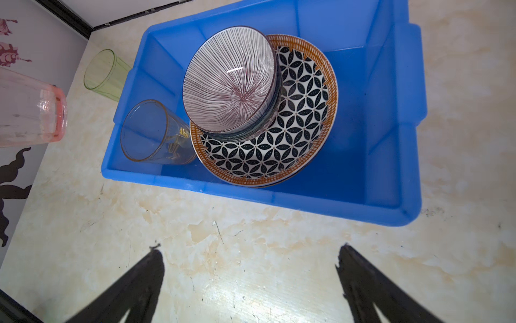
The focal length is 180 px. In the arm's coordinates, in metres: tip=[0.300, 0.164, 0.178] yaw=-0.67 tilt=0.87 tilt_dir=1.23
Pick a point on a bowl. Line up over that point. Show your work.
Bowl: pixel (230, 84)
Spot straight below the gripper: (292, 234)
Offset right in the image ≈ -0.055 m
Offset up in the image ≈ 0.176 m
Image right, in the arm's axes = (cos(yaw), sin(yaw)) = (cos(-0.67), sin(-0.67)) = (0.784, -0.621)
Image up, in the arm's axes = (-sin(yaw), cos(yaw)) = (0.621, 0.784)
Move = offset right × image right + offset up × image up = -0.055 × (0.784, -0.621) + 0.176 × (0.621, 0.784) = (0.066, 0.172) m
Target = tip + move = (0.300, 0.164) + (0.066, 0.172) = (0.366, 0.336) m
Length of the move = √(0.066² + 0.172²) = 0.184 m
Lined up already (within 0.02 m)? 0.184 ≥ 0.02, so no
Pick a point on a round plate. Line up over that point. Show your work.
Round plate: pixel (258, 162)
Spot straight below the gripper: (292, 234)
Offset right in the image ≈ -0.033 m
Offset up in the image ≈ 0.087 m
Image right, in the arm's axes = (cos(yaw), sin(yaw)) = (cos(-0.67), sin(-0.67)) = (0.784, -0.621)
Image up, in the arm's axes = (-sin(yaw), cos(yaw)) = (0.621, 0.784)
Move = offset right × image right + offset up × image up = -0.033 × (0.784, -0.621) + 0.087 × (0.621, 0.784) = (0.028, 0.089) m
Target = tip + move = (0.300, 0.164) + (0.028, 0.089) = (0.328, 0.253) m
Length of the move = √(0.028² + 0.089²) = 0.093 m
Lined up already (within 0.02 m)? 0.093 ≥ 0.02, so no
